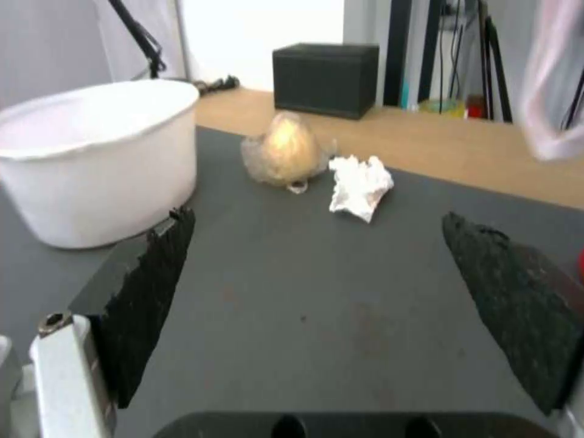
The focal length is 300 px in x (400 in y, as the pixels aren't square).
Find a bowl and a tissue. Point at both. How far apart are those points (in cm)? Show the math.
Bowl: pixel (98, 159), depth: about 25.6 cm
Tissue: pixel (361, 187), depth: about 35.3 cm
Difference in the image plane: about 24.9 cm
Depth difference = 35.3 - 25.6 = 9.7 cm
Distance = sqrt(difference in the image plane^2 + depth difference^2) = sqrt(24.9^2 + 9.7^2) = 26.7 cm
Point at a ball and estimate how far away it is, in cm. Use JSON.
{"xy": [285, 149], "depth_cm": 37.7}
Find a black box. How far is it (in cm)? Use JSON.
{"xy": [326, 79], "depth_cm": 58.4}
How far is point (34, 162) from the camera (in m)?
0.241
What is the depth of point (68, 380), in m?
0.060
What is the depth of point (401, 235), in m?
0.325
